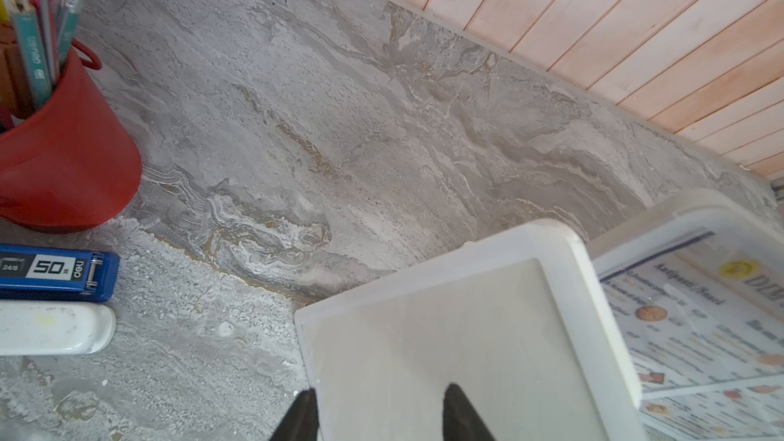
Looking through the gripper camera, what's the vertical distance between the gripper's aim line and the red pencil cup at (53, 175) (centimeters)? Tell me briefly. The red pencil cup at (53, 175) is 2.7 centimetres up.
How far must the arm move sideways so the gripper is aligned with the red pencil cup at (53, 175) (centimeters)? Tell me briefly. Estimate: 17.4 centimetres to the left.
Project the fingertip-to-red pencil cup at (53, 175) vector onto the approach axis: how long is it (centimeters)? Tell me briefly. 10.2 centimetres along the approach axis.
